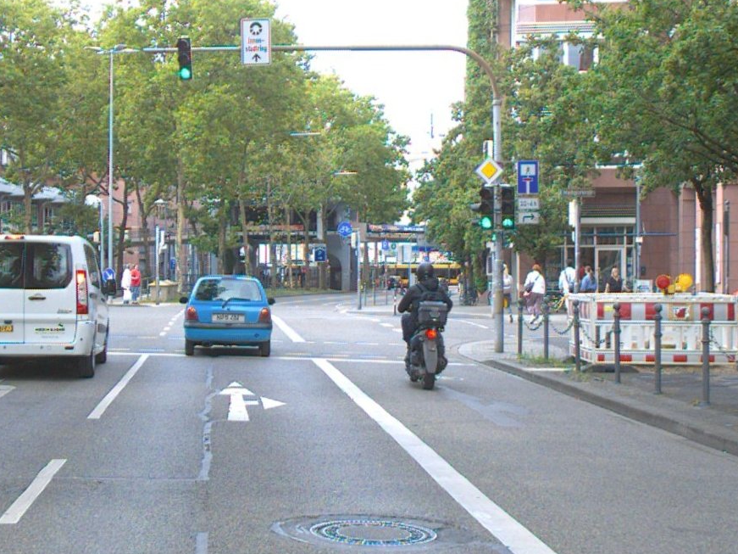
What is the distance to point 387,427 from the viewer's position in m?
13.9

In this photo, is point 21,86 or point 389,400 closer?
point 389,400

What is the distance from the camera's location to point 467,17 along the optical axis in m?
72.4

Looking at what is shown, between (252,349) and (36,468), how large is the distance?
15.6 metres

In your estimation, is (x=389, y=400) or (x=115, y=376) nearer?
(x=389, y=400)

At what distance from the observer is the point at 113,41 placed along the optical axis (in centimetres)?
6646

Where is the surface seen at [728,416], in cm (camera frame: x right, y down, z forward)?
(369, 136, 1438)

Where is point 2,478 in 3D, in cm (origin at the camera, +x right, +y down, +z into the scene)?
(-271, 142, 999)

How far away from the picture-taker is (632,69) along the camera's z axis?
22529 millimetres

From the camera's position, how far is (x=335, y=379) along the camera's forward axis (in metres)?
19.5

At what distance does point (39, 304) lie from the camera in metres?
18.5

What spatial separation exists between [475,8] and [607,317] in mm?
52433

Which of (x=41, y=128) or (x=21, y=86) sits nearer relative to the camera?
(x=21, y=86)

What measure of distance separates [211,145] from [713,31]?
49556 millimetres

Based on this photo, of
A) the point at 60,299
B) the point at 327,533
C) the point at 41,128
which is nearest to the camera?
the point at 327,533

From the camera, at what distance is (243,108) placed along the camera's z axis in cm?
6704

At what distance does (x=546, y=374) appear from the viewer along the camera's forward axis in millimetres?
20201

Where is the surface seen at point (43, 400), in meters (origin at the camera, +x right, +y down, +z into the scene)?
(-3.80, 1.37, 15.76)

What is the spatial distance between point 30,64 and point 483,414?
5614 cm

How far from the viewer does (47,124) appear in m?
69.6

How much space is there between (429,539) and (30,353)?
11.3m

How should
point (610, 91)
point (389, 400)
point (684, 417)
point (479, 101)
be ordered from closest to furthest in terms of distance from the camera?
point (684, 417) < point (389, 400) < point (610, 91) < point (479, 101)

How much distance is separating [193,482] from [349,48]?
18.5 m
